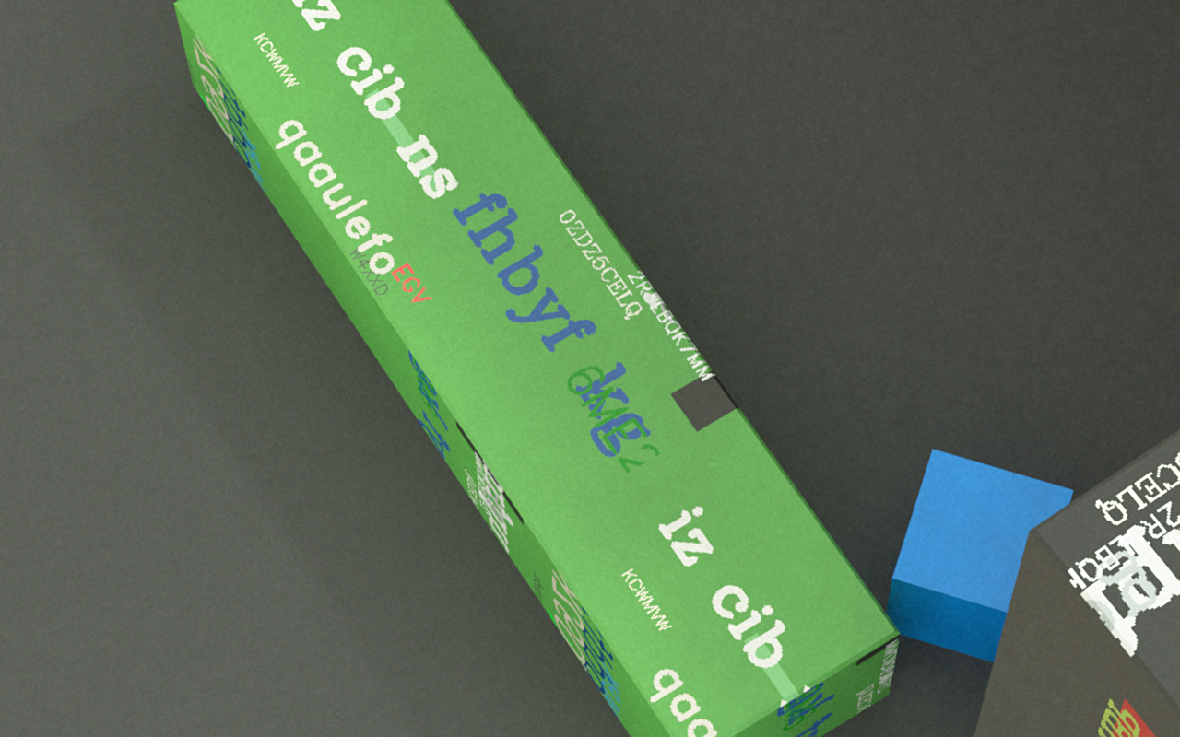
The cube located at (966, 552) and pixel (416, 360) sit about 11.6 cm from each other.
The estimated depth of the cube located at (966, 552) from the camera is 70.3 cm.
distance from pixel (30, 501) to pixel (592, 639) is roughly 12.6 cm
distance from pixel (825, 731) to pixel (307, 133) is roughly 16.1 cm
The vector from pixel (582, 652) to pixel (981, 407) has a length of 10.1 cm.
